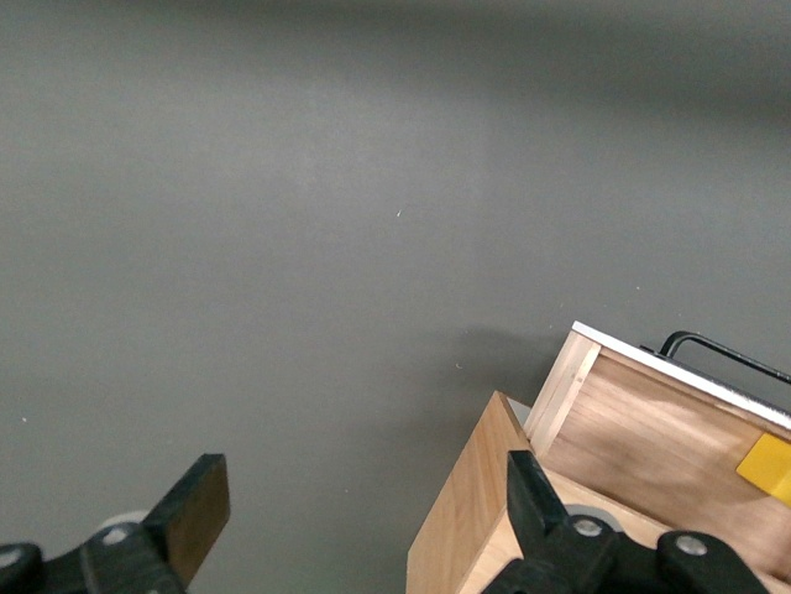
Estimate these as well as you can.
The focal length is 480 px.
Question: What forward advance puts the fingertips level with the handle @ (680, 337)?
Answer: That'd be 10.8 inches.

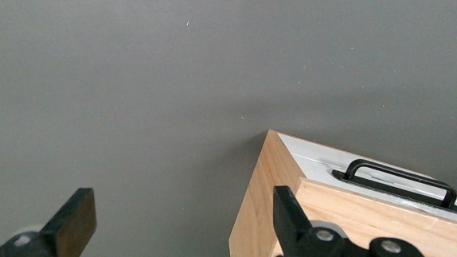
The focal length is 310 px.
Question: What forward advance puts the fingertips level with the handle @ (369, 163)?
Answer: That'd be 10.5 inches.

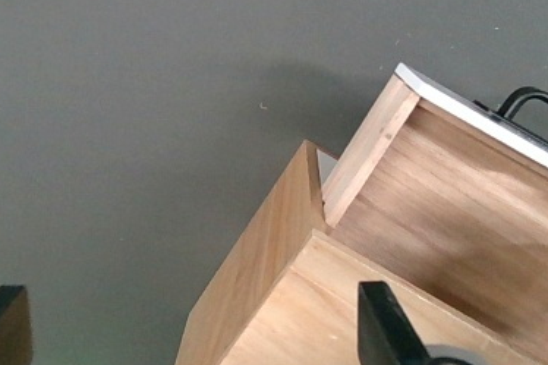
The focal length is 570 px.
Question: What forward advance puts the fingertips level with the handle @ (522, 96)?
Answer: That'd be 9.7 inches.

